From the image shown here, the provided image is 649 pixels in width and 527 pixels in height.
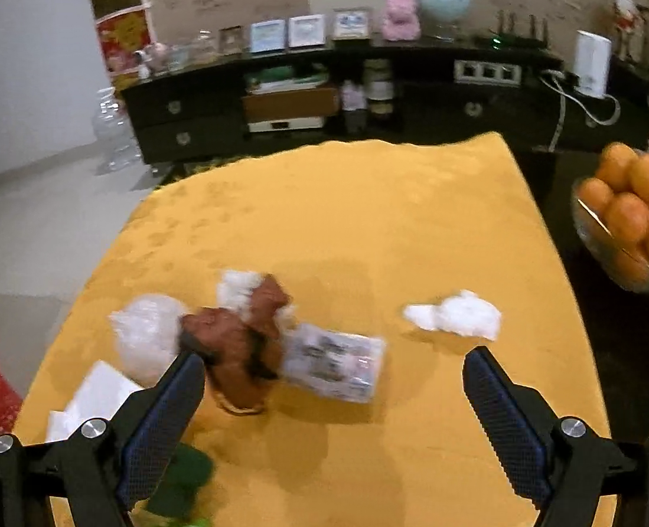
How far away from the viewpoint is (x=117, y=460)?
0.064 metres

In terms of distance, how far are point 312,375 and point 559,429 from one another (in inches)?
7.97

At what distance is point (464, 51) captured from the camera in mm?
992

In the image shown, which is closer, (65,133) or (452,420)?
(452,420)

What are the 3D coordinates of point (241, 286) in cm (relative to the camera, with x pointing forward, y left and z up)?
(31.0, 7.2, -2.0)

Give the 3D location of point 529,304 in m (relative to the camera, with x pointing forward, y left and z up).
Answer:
(0.297, -0.189, -0.038)

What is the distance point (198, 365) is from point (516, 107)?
4.318ft

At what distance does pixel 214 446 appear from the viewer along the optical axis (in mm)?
243

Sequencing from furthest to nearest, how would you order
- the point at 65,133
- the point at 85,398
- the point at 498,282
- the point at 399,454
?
the point at 65,133, the point at 498,282, the point at 399,454, the point at 85,398

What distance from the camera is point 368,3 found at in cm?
126.6

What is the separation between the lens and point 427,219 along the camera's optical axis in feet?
1.350

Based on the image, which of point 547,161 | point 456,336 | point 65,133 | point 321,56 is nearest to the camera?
point 456,336

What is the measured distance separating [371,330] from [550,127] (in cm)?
122.1

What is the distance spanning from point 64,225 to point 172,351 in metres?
1.540

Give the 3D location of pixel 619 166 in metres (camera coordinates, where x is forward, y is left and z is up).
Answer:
(0.261, -0.290, 0.095)

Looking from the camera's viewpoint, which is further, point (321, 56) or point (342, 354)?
point (321, 56)

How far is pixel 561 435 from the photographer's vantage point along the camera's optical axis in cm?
6.5

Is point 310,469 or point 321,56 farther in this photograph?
point 321,56

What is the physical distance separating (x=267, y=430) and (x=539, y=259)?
308 millimetres

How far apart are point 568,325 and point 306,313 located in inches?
9.47

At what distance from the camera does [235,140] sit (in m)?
1.362

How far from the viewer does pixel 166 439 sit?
8.1 cm

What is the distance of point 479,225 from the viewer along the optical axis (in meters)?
0.392
